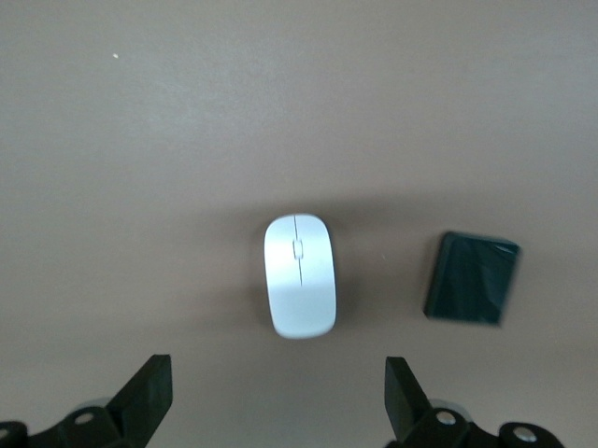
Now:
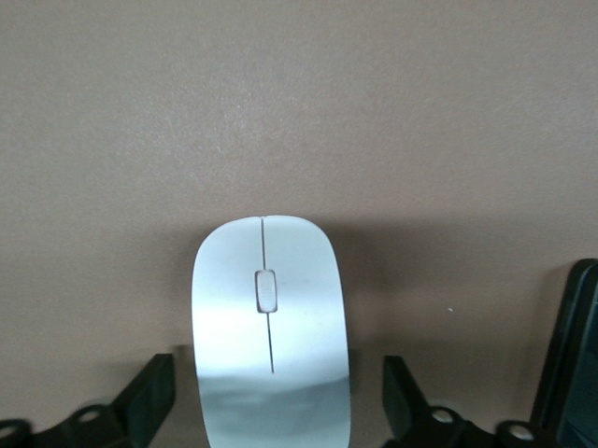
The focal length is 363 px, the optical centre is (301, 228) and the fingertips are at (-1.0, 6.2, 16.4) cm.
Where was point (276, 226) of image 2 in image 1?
[301, 220]
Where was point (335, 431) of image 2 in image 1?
[329, 312]
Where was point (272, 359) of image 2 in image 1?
[301, 280]
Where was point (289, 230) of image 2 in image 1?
[307, 221]
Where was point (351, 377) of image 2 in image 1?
[336, 291]
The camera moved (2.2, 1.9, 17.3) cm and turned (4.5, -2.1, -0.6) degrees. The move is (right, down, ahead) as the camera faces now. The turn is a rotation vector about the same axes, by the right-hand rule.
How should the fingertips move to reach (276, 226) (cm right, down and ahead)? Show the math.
Same point in image 1: (301, 220)
Lens distortion: small
Without the rotation = (301, 220) rotated by (-4.5, 2.1, 0.6) degrees = (314, 249)
Disparity in x = 314 − 276 = 38 px
Pixels from centre = 314 − 301 = 13 px
Depth = (focal length × move right − pixels from centre × move ahead) ÷ disparity = (363 × 2.2 − 13 × 17.3) ÷ 38 = (798.6 − 224.9) ÷ 38 = 573.7 ÷ 38 = 15.1 cm
Right of the camera = (x − centre x) × depth ÷ focal length = (276 − 301) × 15.1 ÷ 363 = -1.0 cm
Down from the camera = (y − centre y) × depth ÷ focal length = (226 − 228) × 15.1 ÷ 363 = -0.1 cm
Offset = (right, down, depth) − fingertips = (-1.0, -0.1, 15.1) − (-1.0, 6.2, 16.4) = (0.0, -6.3, -1.3) cm
Between the fingers? no
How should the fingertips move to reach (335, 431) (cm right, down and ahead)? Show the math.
Same point in image 1: (329, 312)
Lens distortion: small
Without the rotation = (329, 312) rotated by (-4.5, 2.1, 0.6) degrees = (342, 343)
Disparity in y = 343 − 431 = -88 px
Pixels from centre = 343 − 228 = 115 px
Depth = (focal length × move down − pixels from centre × move ahead) ÷ disparity = (363 × 1.9 − 115 × 17.3) ÷ (-88) = (689.7 − 1989.5) ÷ (-88) = -1299.8 ÷ (-88) = 14.8 cm
Right of the camera = (x − centre x) × depth ÷ focal length = (335 − 301) × 14.8 ÷ 363 = 1.4 cm
Down from the camera = (y − centre y) × depth ÷ focal length = (431 − 228) × 14.8 ÷ 363 = 8.3 cm
Offset = (right, down, depth) − fingertips = (1.4, 8.3, 14.8) − (-1.0, 6.2, 16.4) = (2.4, 2.1, -1.6) cm
Between the fingers? no
